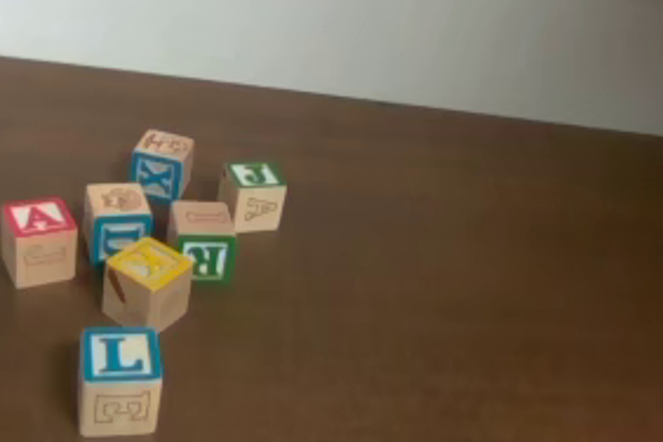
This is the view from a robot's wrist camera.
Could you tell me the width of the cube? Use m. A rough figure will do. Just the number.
0.04

